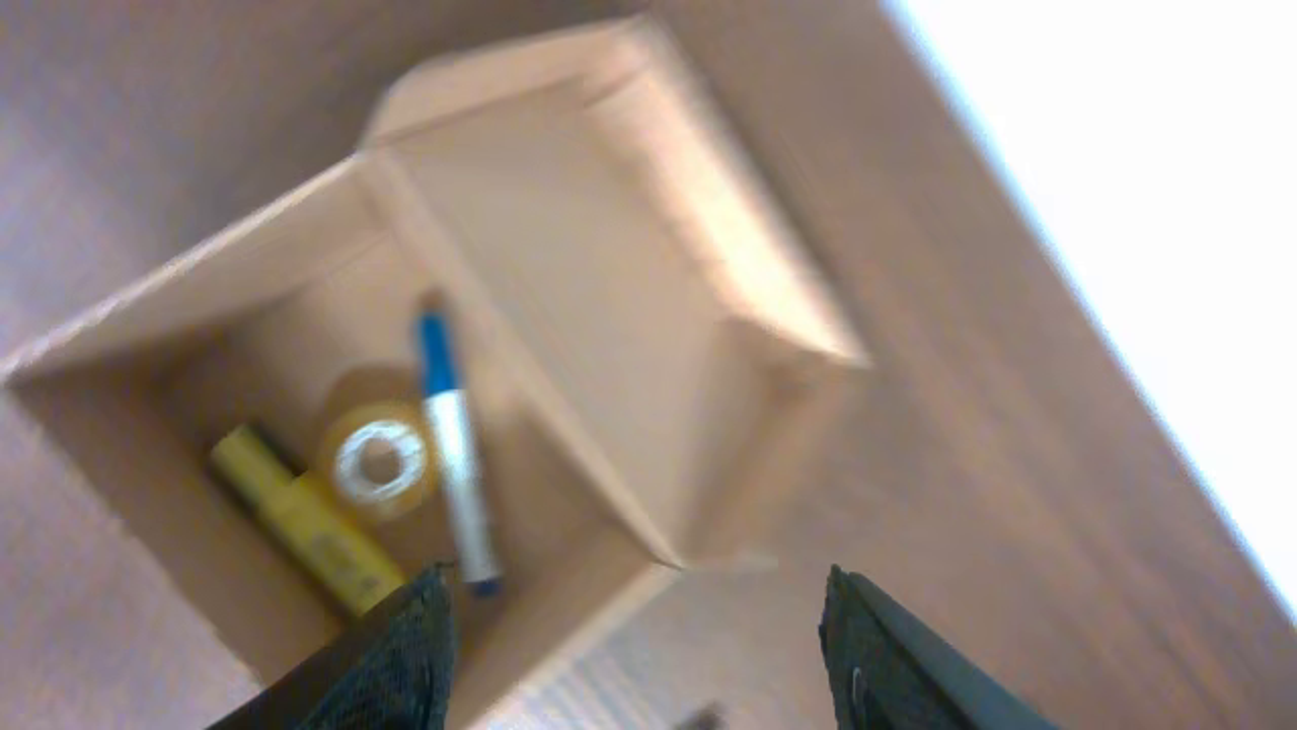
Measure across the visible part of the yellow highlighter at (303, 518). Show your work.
True span ≈ 2.6 cm
Endpoints: (282, 540), (325, 497)
Apparent span = √((325 − 282)² + (540 − 497)²) = 61 px
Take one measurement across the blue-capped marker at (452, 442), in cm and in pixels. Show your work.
True span ≈ 14.4 cm
Endpoints: (425, 315), (485, 594)
Apparent span = √((485 − 425)² + (594 − 315)²) = 285 px
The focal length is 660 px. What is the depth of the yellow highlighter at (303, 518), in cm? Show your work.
Distance from the camera = focal length × true span / apparent span = 660 × 2.6 / 61 = 28.1 cm
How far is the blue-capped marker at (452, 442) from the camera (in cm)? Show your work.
Distance from the camera = focal length × true span / apparent span = 660 × 14.4 / 285 = 33.3 cm
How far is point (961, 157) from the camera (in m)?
0.416
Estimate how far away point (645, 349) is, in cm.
28.5
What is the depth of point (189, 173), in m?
0.301
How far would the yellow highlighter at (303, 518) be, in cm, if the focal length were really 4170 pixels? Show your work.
Distance from the camera = focal length × true span / apparent span = 4170 × 2.6 / 61 = 177.7 cm
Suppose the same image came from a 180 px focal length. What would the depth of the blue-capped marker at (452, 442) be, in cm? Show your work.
Distance from the camera = focal length × true span / apparent span = 180 × 14.4 / 285 = 9.1 cm
